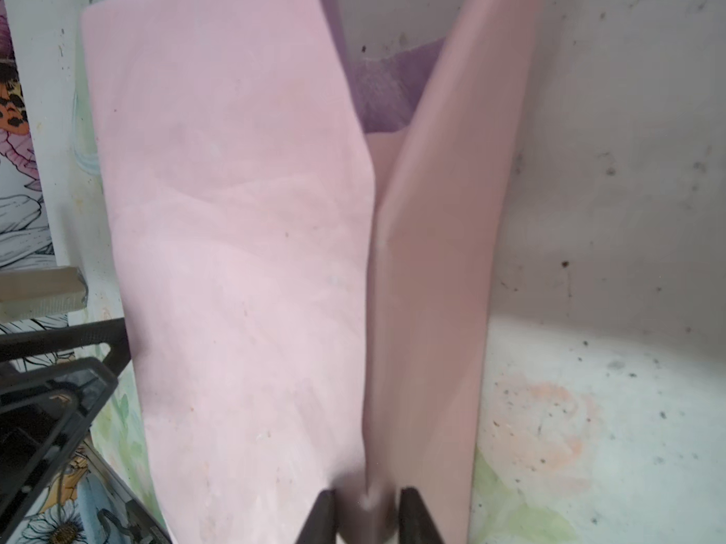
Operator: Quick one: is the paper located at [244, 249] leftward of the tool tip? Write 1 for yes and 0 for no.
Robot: 1
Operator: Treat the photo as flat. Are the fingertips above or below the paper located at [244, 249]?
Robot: below
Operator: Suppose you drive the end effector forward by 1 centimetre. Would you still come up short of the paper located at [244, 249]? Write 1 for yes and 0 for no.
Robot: 1
